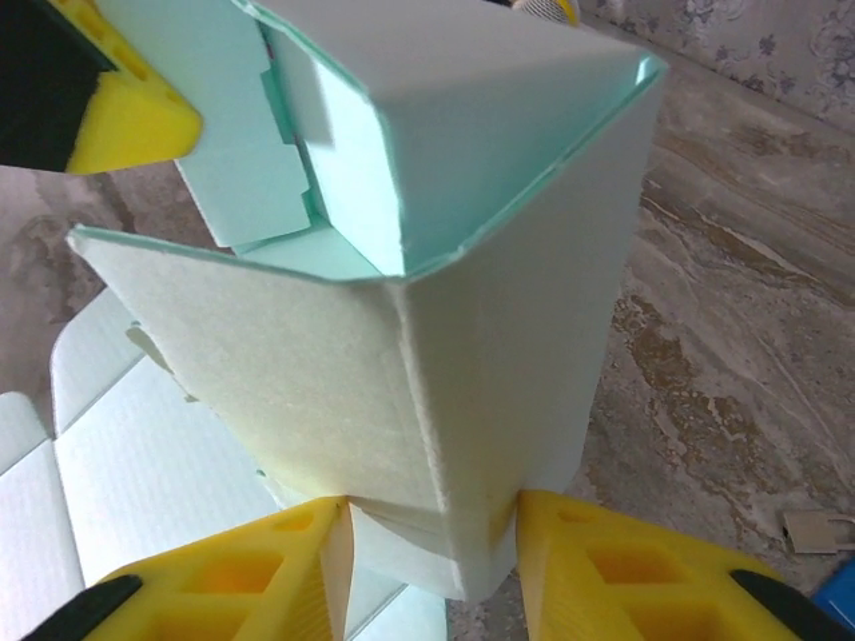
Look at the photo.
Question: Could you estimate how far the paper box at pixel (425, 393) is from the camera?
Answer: The paper box at pixel (425, 393) sits about 0.063 meters away.

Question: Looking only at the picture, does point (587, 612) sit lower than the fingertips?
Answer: Yes.

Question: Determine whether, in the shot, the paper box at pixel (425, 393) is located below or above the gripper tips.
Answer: In the shot, the paper box at pixel (425, 393) is above the gripper tips.

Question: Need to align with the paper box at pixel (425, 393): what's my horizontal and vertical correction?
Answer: It needs 0.002 meters left and 0.037 meters up.

